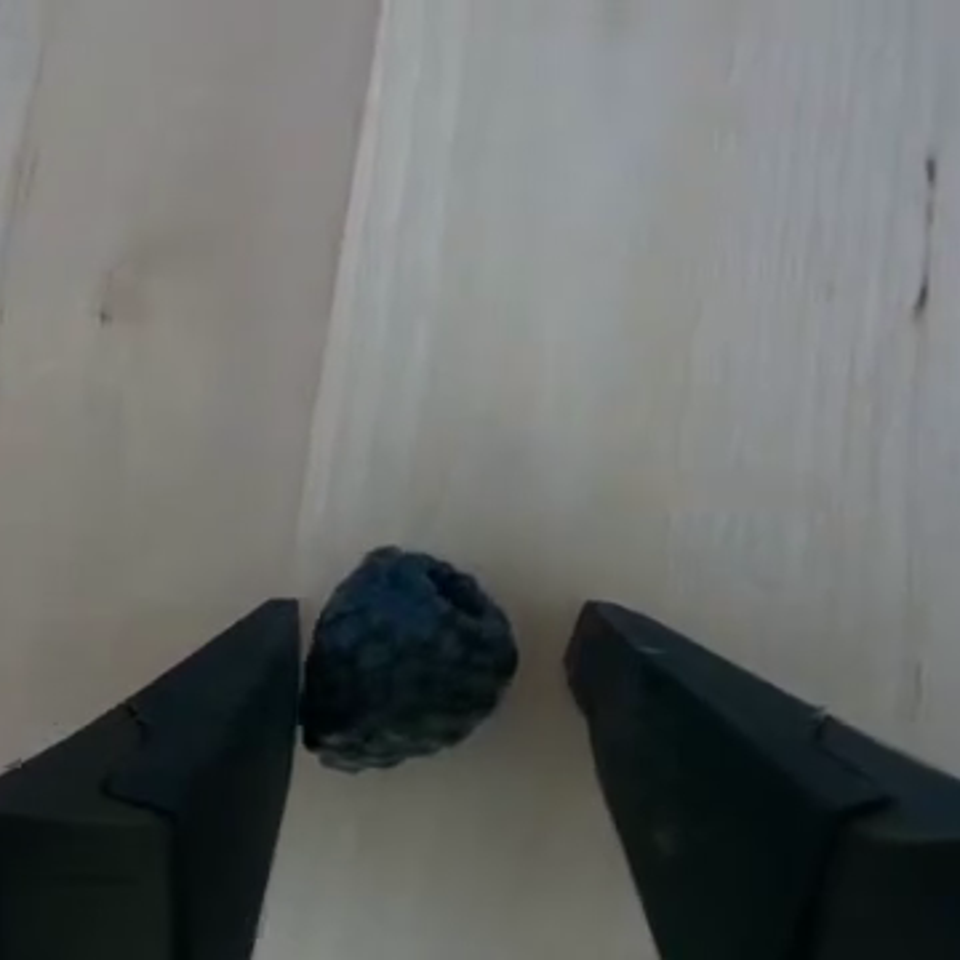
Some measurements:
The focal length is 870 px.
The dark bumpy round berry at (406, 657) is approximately 0.9 in in width.
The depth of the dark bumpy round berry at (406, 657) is 3.7 in.
